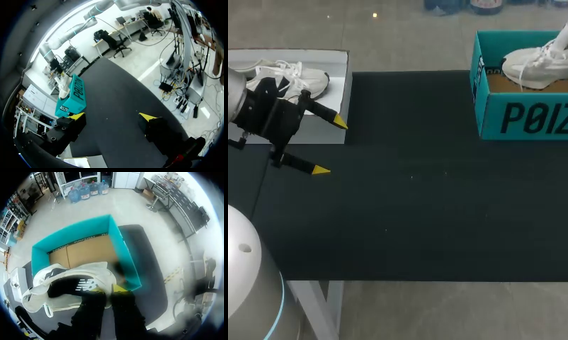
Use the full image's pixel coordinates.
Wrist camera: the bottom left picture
How far off is the point at (x=107, y=211) from whoever took this picture, in cm?
141.2 centimetres
distance from the point at (x=60, y=245) to the point at (x=73, y=258), in cm?
10.5 centimetres
camera-to-point at (x=143, y=225) minus camera-to-point at (x=60, y=245), in cm?
106.2 centimetres
Could you estimate how far the point at (x=147, y=292) is from the camera, in cm?
34.0 centimetres
What distance is the point at (x=153, y=268) from the camera at, in cm?
37.3 centimetres
